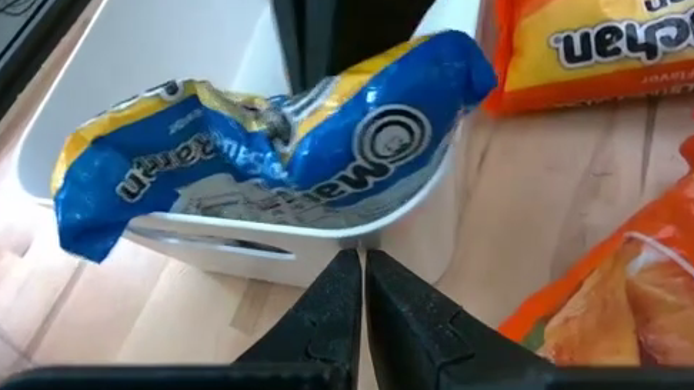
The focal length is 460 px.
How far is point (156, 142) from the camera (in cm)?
11.5
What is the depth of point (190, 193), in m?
0.120
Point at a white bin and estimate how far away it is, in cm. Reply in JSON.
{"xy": [180, 26], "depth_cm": 20.8}
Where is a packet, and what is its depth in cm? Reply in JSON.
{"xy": [317, 157], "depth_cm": 9.5}
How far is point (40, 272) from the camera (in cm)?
23.1
